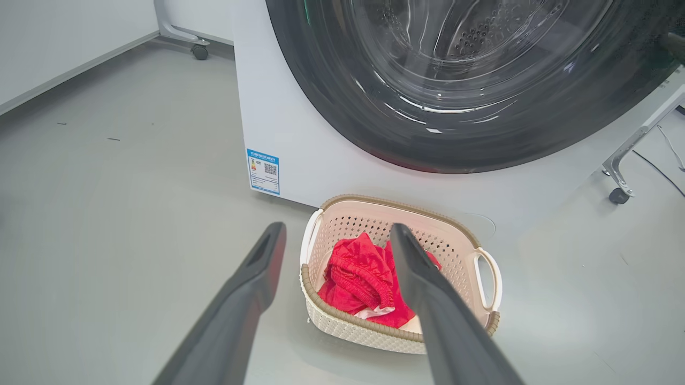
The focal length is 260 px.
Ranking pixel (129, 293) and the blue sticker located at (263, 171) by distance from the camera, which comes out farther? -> the blue sticker located at (263, 171)
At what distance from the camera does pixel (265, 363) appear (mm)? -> 405 mm
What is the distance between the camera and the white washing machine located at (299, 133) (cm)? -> 44.3 cm
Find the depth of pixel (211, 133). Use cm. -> 69.7 cm
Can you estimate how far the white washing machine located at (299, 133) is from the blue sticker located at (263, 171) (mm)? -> 136 mm
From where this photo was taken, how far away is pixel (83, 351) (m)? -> 0.341 m
